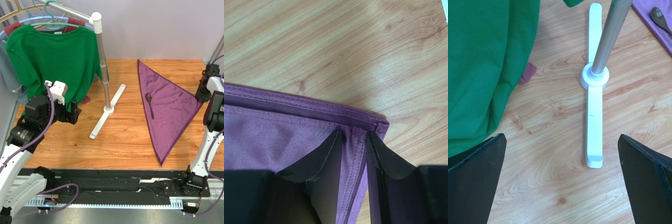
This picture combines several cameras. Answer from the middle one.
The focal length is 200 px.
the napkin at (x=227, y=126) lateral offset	Left by 0.092 meters
